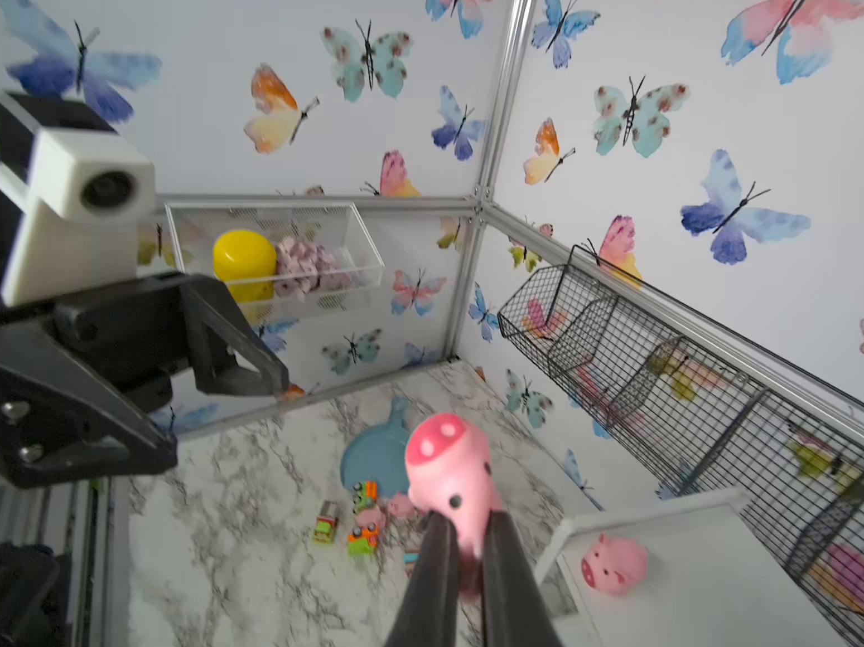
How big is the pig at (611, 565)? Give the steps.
Physical span ~ 4.4 cm
Edges: (582, 559), (645, 572)
Apparent span = sqrt((645 - 582)**2 + (572 - 559)**2) = 64 px
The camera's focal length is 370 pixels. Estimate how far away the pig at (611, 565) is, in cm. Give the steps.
Depth = focal length * physical span / apparent span = 370 * 4.4 / 64 = 25.4 cm
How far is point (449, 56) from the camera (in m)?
0.673
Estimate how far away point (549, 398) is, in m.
0.802
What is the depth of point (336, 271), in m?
0.546
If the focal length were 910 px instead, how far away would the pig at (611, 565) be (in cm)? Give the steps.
Depth = focal length * physical span / apparent span = 910 * 4.4 / 64 = 62.6 cm
